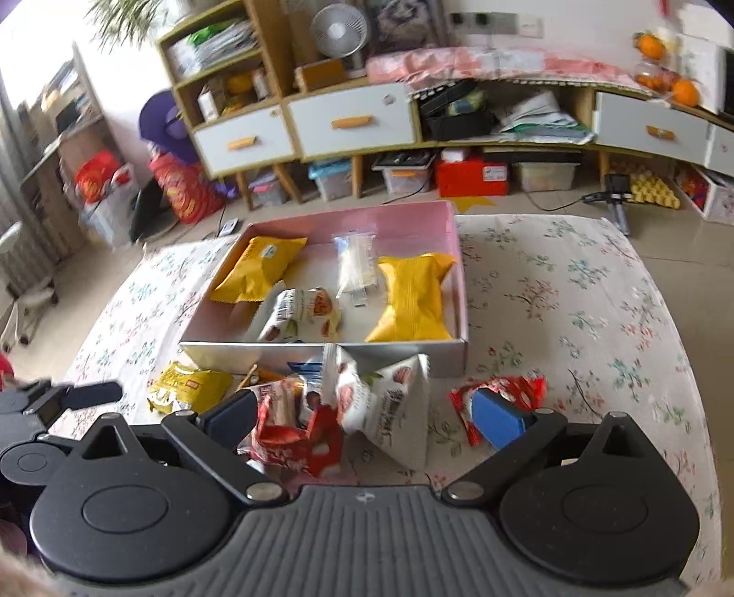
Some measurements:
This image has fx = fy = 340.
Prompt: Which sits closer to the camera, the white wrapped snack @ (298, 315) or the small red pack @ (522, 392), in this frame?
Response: the small red pack

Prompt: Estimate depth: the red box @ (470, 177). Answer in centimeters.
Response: about 97.1 centimeters

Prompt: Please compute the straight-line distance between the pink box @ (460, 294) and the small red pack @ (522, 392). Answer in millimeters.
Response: about 91 millimeters

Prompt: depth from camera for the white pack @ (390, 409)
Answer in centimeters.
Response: about 20.8 centimeters

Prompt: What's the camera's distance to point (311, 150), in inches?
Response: about 39.5 inches

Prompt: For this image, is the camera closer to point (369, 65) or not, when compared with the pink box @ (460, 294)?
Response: nope

